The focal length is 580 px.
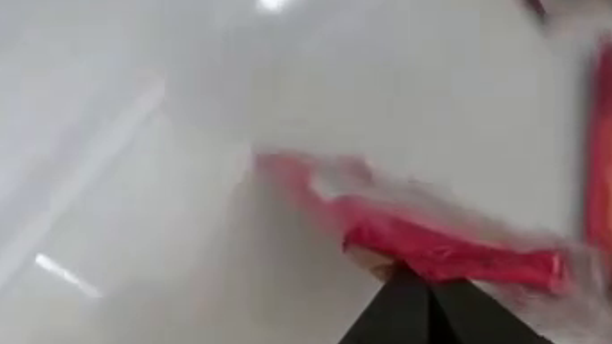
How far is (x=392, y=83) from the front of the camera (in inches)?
11.01

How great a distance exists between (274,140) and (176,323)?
8.6 cm

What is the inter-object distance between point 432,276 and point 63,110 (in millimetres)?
188

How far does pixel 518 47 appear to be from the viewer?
30.5 centimetres

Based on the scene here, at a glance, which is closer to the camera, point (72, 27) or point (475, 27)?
point (72, 27)

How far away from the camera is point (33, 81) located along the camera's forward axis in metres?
0.24

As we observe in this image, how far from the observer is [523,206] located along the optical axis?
0.930 ft

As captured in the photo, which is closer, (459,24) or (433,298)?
(433,298)

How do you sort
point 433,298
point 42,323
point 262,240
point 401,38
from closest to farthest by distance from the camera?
1. point 433,298
2. point 42,323
3. point 262,240
4. point 401,38

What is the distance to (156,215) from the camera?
0.24 m

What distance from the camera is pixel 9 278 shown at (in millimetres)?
220

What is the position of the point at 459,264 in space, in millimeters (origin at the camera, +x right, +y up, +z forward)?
(27, -16, 99)

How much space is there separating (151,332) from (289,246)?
2.51 inches

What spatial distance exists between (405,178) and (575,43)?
0.14 m

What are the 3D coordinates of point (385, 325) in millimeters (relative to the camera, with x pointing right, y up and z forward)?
(11, -20, 76)

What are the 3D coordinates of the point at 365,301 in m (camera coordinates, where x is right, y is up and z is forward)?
(0.027, -0.057, 0.252)

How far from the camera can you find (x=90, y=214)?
0.23 metres

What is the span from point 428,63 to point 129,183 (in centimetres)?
15.2

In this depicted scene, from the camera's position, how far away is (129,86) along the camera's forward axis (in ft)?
0.81

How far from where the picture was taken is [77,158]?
0.23m

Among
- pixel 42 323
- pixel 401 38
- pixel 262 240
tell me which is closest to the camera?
pixel 42 323

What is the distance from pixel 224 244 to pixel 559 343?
16.8 centimetres

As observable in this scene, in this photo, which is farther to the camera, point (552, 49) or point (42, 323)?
point (552, 49)
